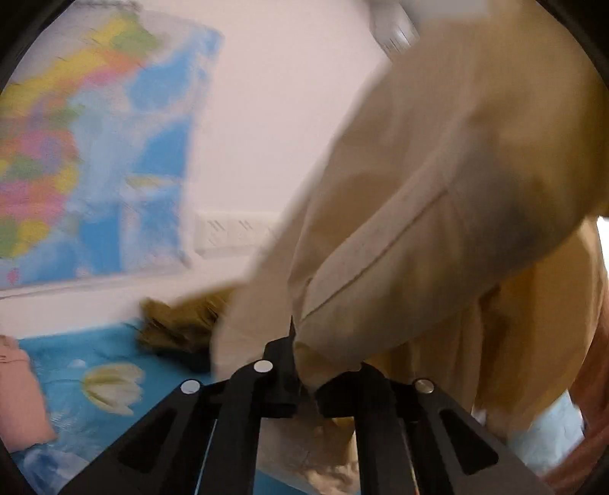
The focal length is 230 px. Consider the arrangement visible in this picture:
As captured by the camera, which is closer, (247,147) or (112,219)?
(112,219)

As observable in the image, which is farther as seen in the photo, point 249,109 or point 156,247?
point 249,109

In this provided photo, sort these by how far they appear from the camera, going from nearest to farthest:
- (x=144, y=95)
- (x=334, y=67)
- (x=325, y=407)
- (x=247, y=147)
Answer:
(x=325, y=407) → (x=144, y=95) → (x=247, y=147) → (x=334, y=67)

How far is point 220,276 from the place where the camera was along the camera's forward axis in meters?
0.46

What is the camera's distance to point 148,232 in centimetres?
33.2

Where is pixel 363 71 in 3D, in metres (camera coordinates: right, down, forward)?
(0.225, -0.740, 0.665)

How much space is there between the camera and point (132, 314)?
332 mm

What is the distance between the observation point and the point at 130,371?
0.28 metres

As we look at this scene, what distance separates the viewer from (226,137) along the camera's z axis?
15.75 inches

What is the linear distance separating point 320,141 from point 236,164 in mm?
282

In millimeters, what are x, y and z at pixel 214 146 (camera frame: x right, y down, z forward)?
(-174, -222, 386)

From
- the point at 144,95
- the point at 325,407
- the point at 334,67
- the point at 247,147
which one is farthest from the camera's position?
the point at 334,67

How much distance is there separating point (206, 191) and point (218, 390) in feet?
1.33

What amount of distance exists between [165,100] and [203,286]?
1.224 ft

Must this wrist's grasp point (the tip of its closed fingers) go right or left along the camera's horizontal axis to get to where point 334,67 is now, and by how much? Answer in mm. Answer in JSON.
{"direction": "right", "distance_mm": 94}

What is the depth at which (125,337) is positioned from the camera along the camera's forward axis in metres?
0.32

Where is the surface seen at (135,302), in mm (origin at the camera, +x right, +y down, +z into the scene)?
(-304, 73, 335)

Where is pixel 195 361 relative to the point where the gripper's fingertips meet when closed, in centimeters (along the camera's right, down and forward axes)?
(-18.3, 13.1, 20.4)

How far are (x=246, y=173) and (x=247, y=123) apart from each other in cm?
11.6

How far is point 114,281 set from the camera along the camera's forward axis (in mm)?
299

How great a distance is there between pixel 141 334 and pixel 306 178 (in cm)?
52.7

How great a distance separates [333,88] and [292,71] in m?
0.17

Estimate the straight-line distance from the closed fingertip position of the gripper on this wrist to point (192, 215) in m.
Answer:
0.35

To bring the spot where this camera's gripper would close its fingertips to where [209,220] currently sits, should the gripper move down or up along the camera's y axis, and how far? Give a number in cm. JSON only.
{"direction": "up", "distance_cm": 11.4}

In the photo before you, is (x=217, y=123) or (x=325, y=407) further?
(x=217, y=123)

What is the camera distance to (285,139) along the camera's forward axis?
50.7cm

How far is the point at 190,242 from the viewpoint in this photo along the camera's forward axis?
0.40 m
